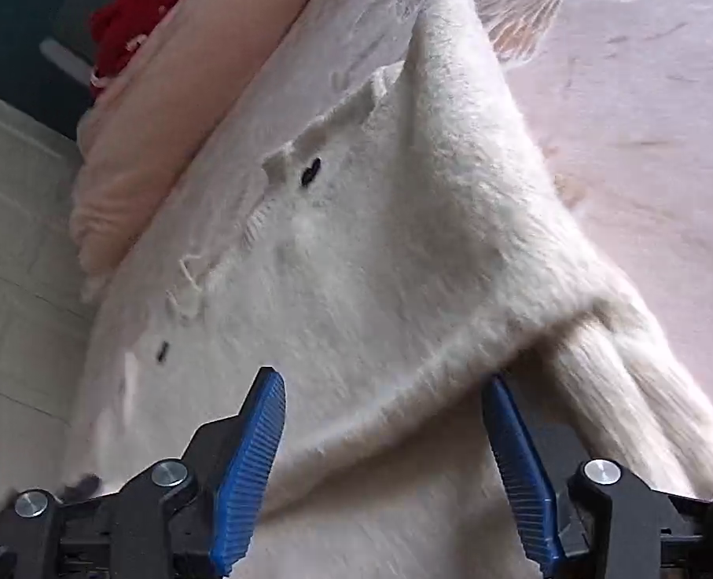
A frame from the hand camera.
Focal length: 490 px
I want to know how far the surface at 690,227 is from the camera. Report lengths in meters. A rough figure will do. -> About 0.09 meters
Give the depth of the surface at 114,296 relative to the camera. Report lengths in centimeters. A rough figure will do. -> About 79 centimeters
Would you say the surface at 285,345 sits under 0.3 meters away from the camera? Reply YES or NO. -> YES
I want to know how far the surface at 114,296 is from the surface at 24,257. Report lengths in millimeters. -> About 900 millimeters
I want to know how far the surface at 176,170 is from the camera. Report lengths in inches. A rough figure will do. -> About 31 inches
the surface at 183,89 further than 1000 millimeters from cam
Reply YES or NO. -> NO
